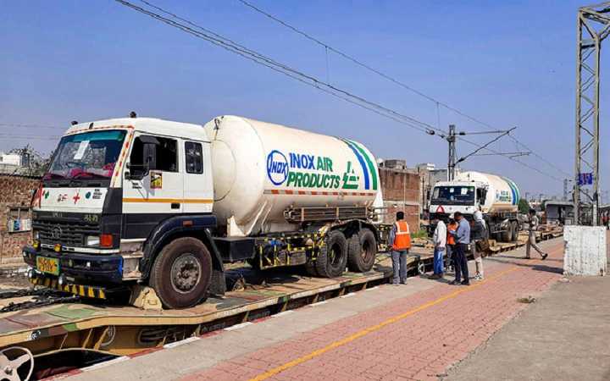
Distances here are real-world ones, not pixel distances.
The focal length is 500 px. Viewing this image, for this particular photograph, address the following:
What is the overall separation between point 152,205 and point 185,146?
1134mm

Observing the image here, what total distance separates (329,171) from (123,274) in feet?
18.2

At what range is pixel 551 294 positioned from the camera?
35.9 feet

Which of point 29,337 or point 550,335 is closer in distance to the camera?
point 29,337

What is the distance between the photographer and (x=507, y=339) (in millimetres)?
7242

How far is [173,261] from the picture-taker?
7.14 metres

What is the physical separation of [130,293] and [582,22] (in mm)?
14567

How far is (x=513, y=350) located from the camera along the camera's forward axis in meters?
6.71

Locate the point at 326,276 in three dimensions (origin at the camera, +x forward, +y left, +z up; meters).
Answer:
(10.98, -0.47, -1.89)

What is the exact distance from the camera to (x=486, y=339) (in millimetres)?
7199

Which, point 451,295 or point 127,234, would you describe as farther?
point 451,295

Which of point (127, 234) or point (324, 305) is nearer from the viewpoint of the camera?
point (127, 234)

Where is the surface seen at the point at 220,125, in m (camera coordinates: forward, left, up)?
(9.24, 1.55, 1.20)

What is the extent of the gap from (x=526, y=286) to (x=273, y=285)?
6249mm

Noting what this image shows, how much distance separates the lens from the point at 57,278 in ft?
22.8

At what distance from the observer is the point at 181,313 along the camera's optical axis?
270 inches

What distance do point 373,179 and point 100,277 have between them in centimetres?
783

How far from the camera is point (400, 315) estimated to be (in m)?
8.66

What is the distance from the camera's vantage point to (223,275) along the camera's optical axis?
8.09m

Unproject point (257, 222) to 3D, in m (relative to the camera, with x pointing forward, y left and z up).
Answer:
(9.45, 0.90, -0.60)

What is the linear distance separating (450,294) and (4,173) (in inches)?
576

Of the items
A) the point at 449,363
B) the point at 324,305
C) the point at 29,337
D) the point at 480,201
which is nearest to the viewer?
the point at 29,337

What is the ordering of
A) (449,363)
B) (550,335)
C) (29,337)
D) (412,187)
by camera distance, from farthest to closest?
1. (412,187)
2. (550,335)
3. (449,363)
4. (29,337)
